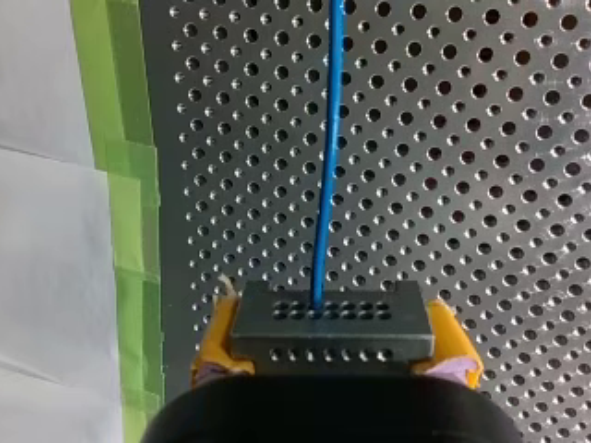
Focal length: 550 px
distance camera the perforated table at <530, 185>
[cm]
33.5 cm.

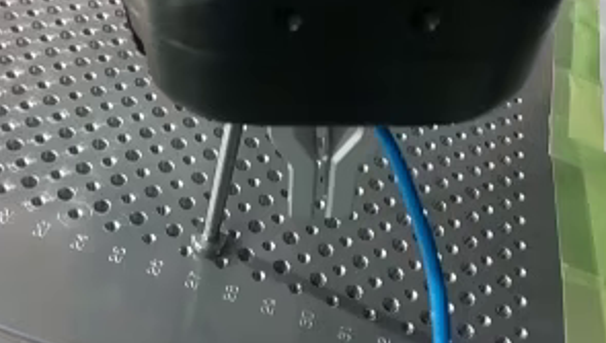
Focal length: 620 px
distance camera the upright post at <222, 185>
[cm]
28.7 cm.

